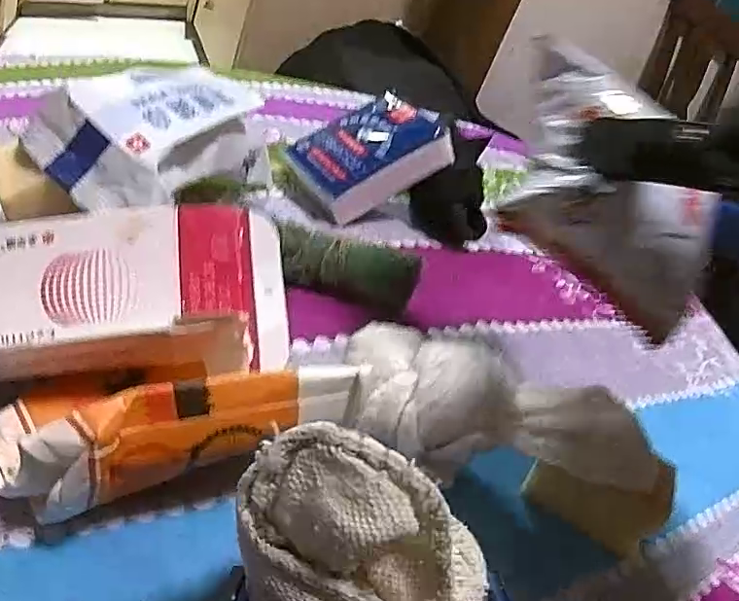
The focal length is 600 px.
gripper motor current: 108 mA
**Question:** The spot at (609, 505) — depth?
**Answer:** 18.2 cm

**Question:** What distance is there between the spot at (364, 573) and point (24, 191)?
**Answer:** 17.8 cm

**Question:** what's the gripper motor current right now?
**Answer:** 108 mA

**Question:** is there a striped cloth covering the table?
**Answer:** yes, the table has a colorful striped cloth on it.

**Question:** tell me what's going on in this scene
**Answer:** it's a cluttered table with a mix of boxes, packets and a knotted pale cloth or bag spread across it. a dark gripper on the right seems to be holding a shiny silver packet. behind the table there's a dark shape and part of a wooden chair.

**Question:** Which is the closer of the two, point (667, 428) or the spot at (364, 573)?
**Answer:** the spot at (364, 573)

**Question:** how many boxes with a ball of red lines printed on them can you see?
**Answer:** just one

